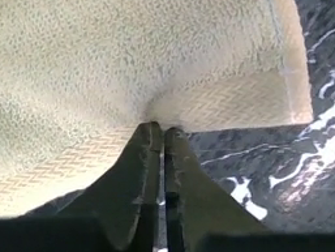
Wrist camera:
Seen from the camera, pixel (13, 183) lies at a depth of 15.5cm.
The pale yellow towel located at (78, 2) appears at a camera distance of 12.5cm.
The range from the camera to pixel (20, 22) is 12.7cm.
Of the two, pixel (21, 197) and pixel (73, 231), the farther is pixel (21, 197).
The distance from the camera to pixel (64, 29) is 12.8cm.
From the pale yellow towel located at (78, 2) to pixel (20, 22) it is 1.6cm.
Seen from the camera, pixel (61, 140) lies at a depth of 14.6cm.
